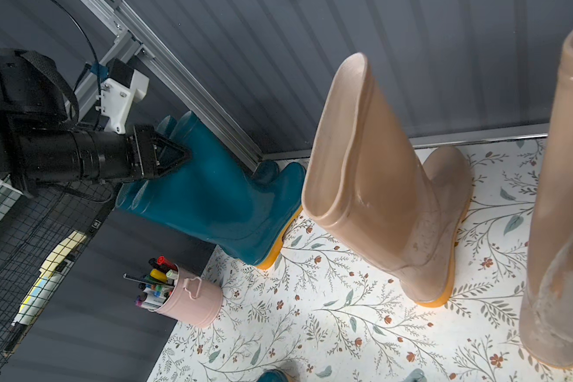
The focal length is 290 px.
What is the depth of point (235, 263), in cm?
67.6
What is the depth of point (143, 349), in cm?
69.6
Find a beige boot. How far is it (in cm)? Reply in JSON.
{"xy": [391, 205], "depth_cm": 26.1}
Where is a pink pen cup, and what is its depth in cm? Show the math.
Position in the image: (193, 304)
Edge pixels: (172, 291), (217, 314)
Size in the image = √((217 − 172)² + (314 − 291)²) = 51 px
Actual size ≈ 10.2 cm
Distance = focal length × actual size / size in the image = 290 × 10.2 / 51 = 58.0 cm
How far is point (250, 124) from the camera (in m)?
0.777
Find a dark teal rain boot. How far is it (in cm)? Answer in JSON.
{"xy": [236, 211], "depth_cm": 54.5}
